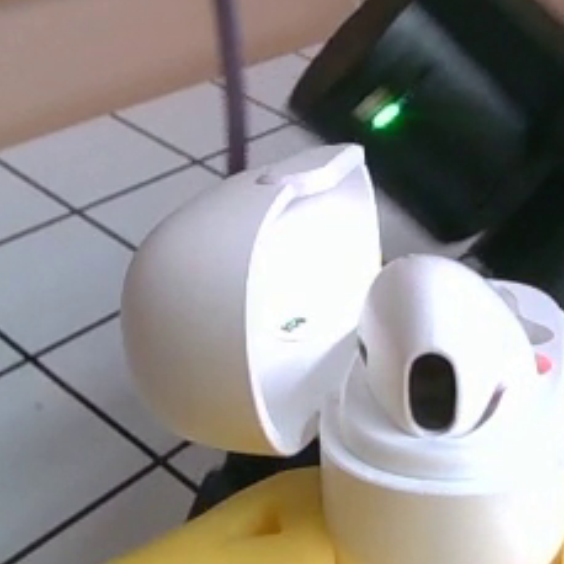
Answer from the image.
Find the true width of the seated white earbud at x=437, y=370. Use centimetres. Answer: 1.2
distance from camera to the lid at x=240, y=323 in centimetres? Answer: 7.1
Give the depth of the white charging case at x=451, y=557 relative to the camera. Use centimetres. Answer: 7.2
